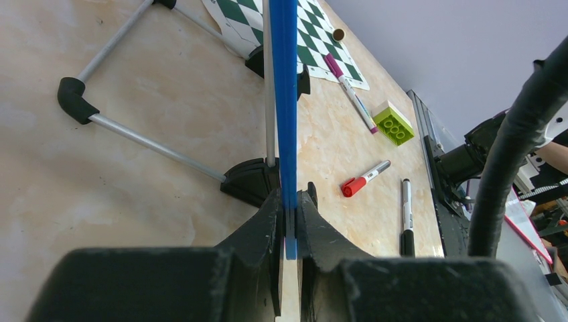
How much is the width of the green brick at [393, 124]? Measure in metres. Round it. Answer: about 0.04 metres
